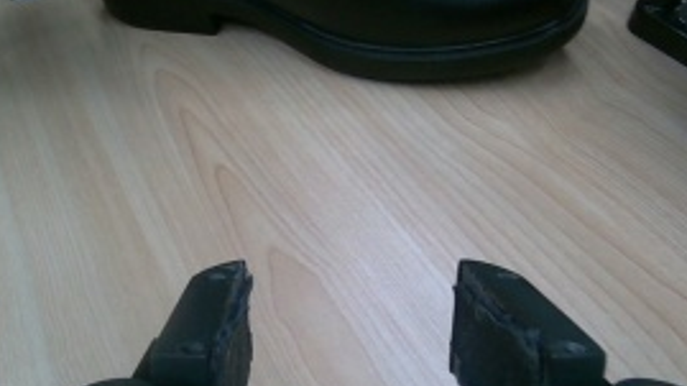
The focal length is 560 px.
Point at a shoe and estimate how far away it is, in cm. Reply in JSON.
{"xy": [409, 26], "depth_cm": 26.9}
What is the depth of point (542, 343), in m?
0.073
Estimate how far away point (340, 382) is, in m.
0.209
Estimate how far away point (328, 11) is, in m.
0.283
